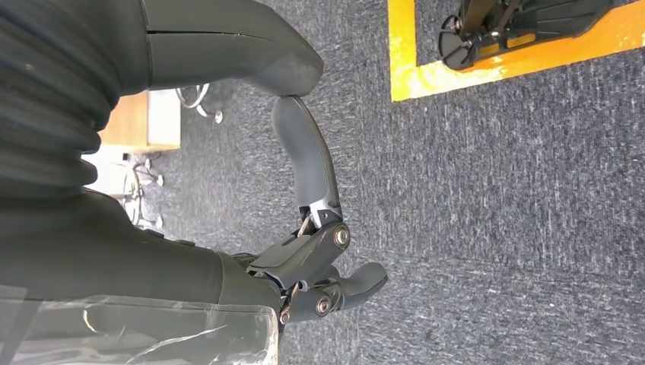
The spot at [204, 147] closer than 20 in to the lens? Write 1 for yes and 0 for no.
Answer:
0
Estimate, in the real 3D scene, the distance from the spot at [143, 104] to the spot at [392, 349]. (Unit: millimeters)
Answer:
About 976 mm, straight-line.
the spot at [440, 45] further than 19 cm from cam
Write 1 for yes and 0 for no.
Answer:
1
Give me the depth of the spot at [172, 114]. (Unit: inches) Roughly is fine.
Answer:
It's 41 in away.
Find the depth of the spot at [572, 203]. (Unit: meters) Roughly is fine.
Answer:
Roughly 0.37 m from the viewpoint.
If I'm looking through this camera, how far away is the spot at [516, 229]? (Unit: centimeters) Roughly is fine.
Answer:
41 cm, roughly.
